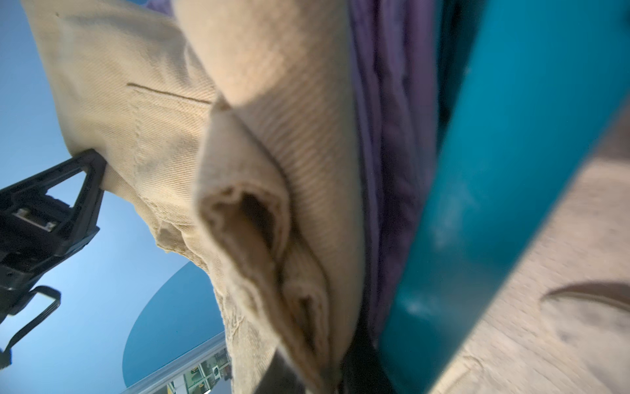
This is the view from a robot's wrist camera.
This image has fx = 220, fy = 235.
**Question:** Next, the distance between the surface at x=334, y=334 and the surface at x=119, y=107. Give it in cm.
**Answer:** 20.6

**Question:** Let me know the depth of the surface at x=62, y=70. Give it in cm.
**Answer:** 16.7

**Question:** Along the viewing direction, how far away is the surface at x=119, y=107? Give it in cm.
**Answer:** 16.5

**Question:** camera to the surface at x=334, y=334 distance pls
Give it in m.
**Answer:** 0.064

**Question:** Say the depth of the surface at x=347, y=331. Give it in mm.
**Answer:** 65

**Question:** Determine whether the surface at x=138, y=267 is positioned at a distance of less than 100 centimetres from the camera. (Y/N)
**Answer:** Y

